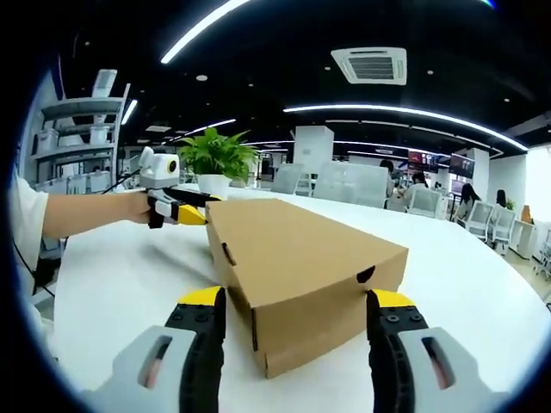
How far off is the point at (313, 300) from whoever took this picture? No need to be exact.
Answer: Around 9 cm.
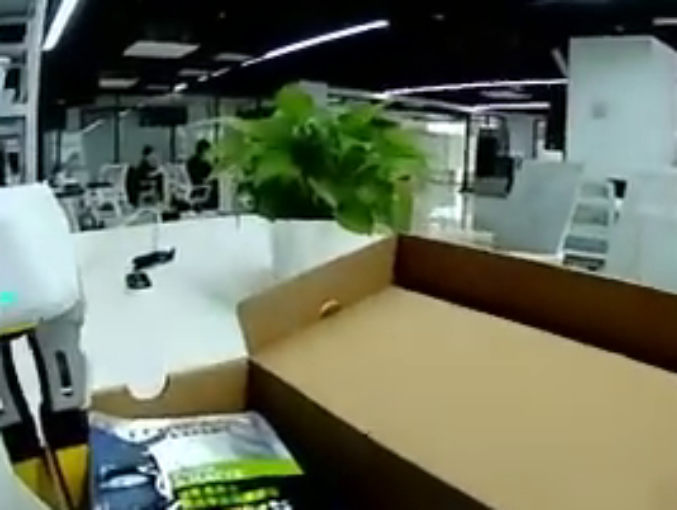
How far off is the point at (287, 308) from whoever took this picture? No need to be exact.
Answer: Around 38 cm.
